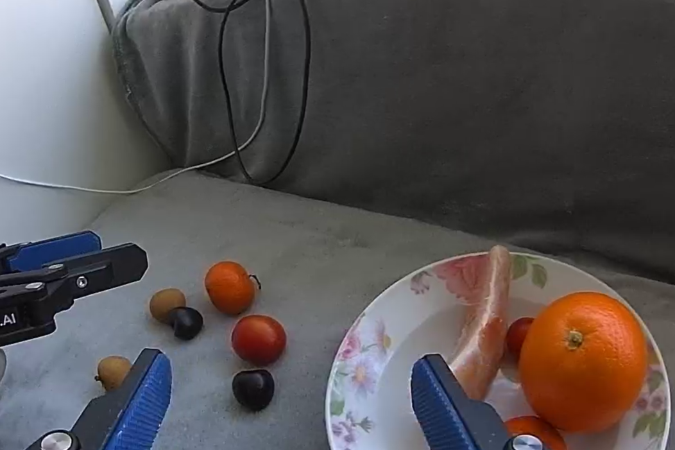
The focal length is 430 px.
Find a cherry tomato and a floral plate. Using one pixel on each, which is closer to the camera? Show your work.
Cherry tomato: at (256, 338), depth ~ 25.3 cm
Floral plate: at (379, 447), depth ~ 18.4 cm
Depths: 18.4 < 25.3
Answer: floral plate
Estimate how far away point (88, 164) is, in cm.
44.8
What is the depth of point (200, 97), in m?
0.403
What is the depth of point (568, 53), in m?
0.191
